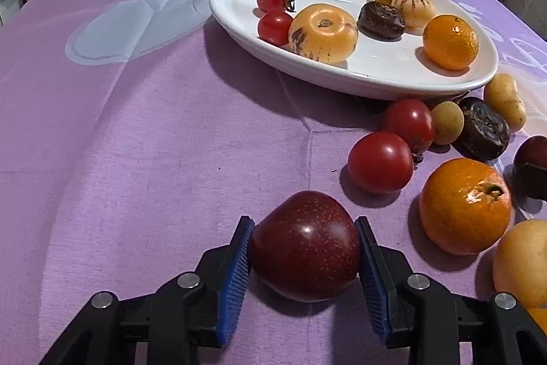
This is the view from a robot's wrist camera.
To fit around the dark red plum located at x=306, y=245, the fingers should spread 3.9 cm.
From the lens, the yellow fruit located at x=533, y=262 is about 9.5 cm away.
